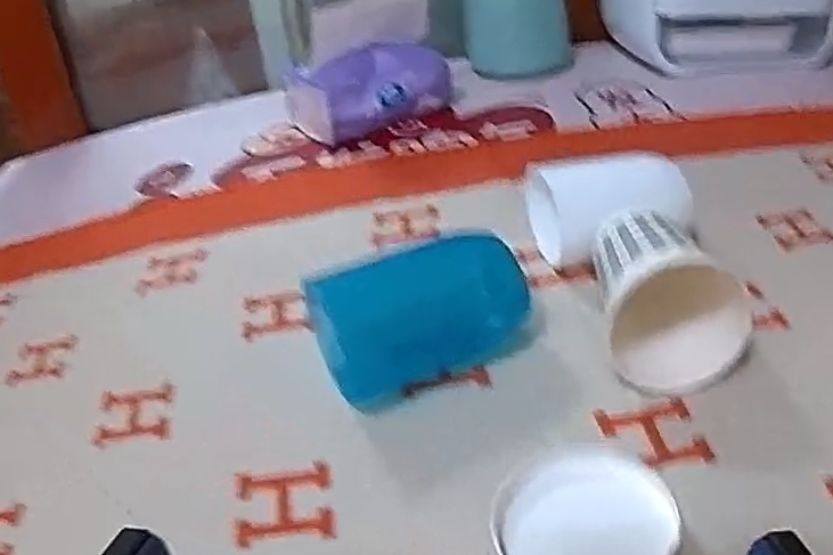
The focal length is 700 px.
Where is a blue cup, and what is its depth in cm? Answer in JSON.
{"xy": [419, 317], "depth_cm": 33.3}
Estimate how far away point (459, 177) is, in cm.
53.5
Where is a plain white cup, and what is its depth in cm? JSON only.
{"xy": [607, 203], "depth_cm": 39.0}
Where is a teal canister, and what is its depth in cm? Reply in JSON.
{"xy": [516, 15], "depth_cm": 65.9}
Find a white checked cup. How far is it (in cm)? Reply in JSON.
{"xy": [664, 300], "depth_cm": 32.0}
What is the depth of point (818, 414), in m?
0.310
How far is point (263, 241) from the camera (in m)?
0.496
